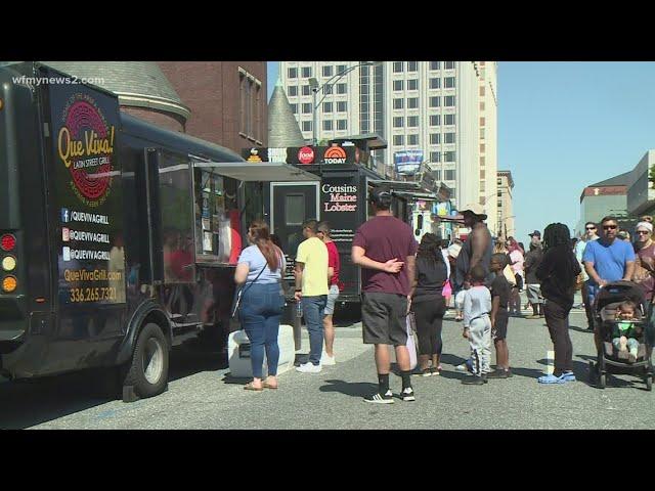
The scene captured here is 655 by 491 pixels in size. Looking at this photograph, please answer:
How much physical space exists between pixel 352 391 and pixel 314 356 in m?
1.59

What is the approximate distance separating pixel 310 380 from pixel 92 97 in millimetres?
4092

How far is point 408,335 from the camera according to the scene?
8.47 m

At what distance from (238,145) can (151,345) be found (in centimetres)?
2553

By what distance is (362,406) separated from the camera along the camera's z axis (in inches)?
297

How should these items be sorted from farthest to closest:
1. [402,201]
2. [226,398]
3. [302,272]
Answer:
[402,201]
[302,272]
[226,398]

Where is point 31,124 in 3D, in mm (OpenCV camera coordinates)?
(-2303, -943, 6277)

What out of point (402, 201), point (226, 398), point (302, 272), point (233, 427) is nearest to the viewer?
point (233, 427)

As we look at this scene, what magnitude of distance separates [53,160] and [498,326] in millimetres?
5360

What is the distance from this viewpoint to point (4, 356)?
617 cm

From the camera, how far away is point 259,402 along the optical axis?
7.92 metres

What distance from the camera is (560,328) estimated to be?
888 cm

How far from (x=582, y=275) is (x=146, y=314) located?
961cm

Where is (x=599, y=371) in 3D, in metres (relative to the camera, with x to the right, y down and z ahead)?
(2.88, 1.34, 8.57)

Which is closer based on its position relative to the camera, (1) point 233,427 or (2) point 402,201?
(1) point 233,427

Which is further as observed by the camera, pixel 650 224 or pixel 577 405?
pixel 650 224

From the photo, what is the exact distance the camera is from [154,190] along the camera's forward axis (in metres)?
8.27

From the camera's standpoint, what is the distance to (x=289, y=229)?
16.6m

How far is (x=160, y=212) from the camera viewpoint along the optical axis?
8.31m

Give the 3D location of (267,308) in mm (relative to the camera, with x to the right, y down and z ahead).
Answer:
(-645, 678, 8703)

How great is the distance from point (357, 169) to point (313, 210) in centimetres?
125

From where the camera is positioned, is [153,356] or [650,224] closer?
[153,356]

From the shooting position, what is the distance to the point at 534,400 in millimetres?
7828
